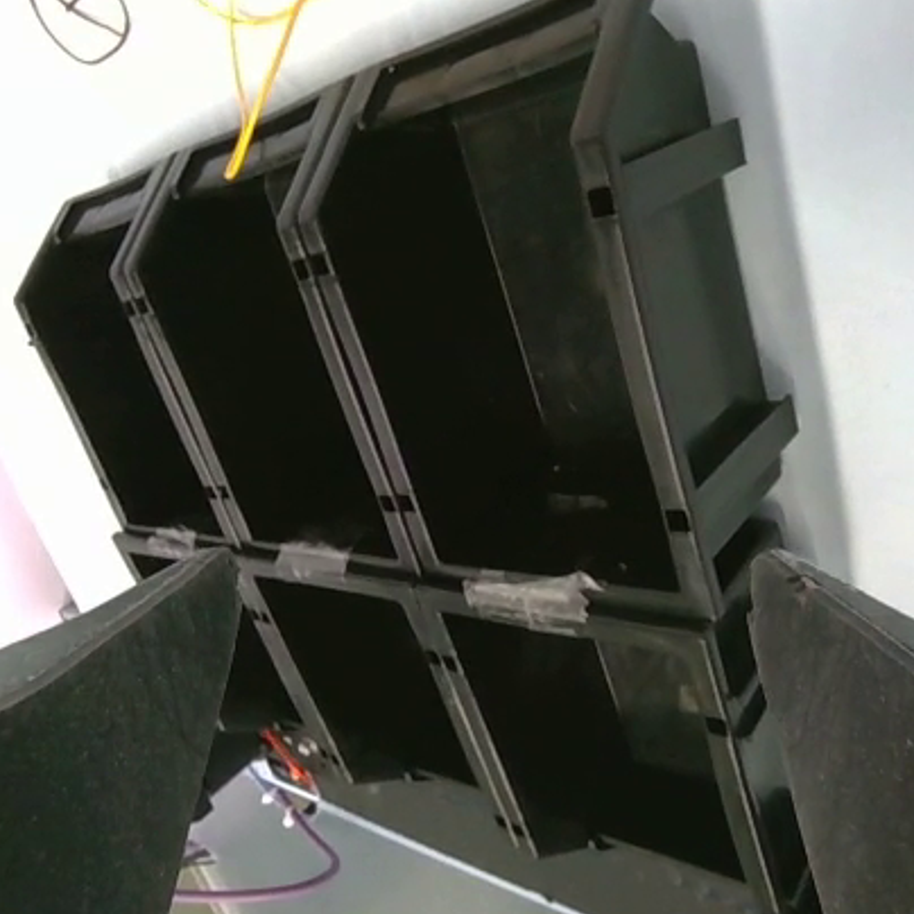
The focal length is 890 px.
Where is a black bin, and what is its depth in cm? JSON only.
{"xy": [512, 213], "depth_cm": 32.9}
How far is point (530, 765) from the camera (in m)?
0.371
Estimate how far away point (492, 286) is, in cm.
34.4
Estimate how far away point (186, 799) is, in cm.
12.4
